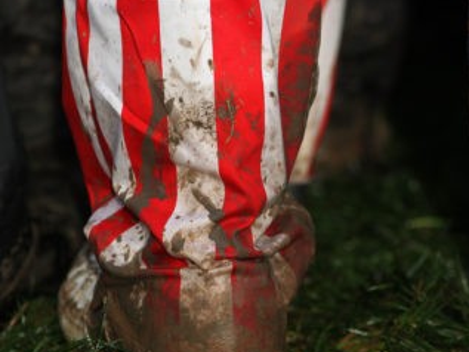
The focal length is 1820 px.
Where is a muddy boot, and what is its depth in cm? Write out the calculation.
Pixel: (193, 318)
Edges: (65, 336), (287, 303)
Apparent size = sqrt((287 - 65)^2 + (336 - 303)^2) = 224 px
Real size ≈ 11.0 cm
Distance from the camera = focal length * real size / apparent size = 1820 * 11.0 / 224 = 89.4 cm
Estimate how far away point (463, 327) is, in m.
1.019
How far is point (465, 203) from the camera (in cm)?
131.5
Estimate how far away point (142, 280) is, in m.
0.893
